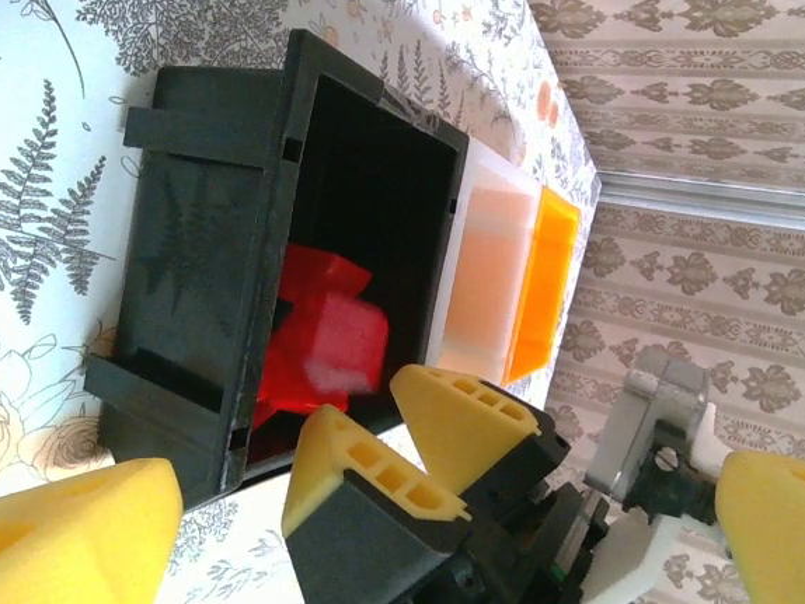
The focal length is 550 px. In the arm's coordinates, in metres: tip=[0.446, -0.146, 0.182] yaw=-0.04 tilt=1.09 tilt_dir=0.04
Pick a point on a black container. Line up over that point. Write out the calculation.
Black container: at (195, 224)
Where the gripper would land: left of the image
Gap right in the image ≈ 0.050 m
Gap up in the image ≈ 0.017 m
Image right, in the arm's axes = (cos(yaw), sin(yaw)) = (cos(-0.04), sin(-0.04)) = (0.999, -0.040)
Image up, in the arm's axes = (-sin(yaw), cos(yaw)) = (0.040, 0.999)
Move = gap right × image right + gap up × image up = 0.050 × (0.999, -0.040) + 0.017 × (0.040, 0.999) = (0.051, 0.015) m
Target = tip + move = (0.446, -0.146) + (0.051, 0.015) = (0.497, -0.131) m
Length of the move = √(0.051² + 0.015²) = 0.053 m
Lined up before moving (within 0.02 m)? 0.053 ≥ 0.02, so no
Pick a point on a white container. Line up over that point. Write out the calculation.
White container: at (491, 264)
Where the gripper would land: left of the image
Gap right in the image ≈ 0.250 m
Gap up in the image ≈ -0.059 m
Image right, in the arm's axes = (cos(yaw), sin(yaw)) = (cos(-0.04), sin(-0.04)) = (0.999, -0.040)
Image up, in the arm's axes = (-sin(yaw), cos(yaw)) = (0.040, 0.999)
Move = gap right × image right + gap up × image up = 0.250 × (0.999, -0.040) + (-0.059) × (0.040, 0.999) = (0.247, -0.069) m
Target = tip + move = (0.446, -0.146) + (0.247, -0.069) = (0.693, -0.215) m
Length of the move = √(0.247² + (-0.069)²) = 0.256 m
Lined up before moving (within 0.02 m)? 0.256 ≥ 0.02, so no
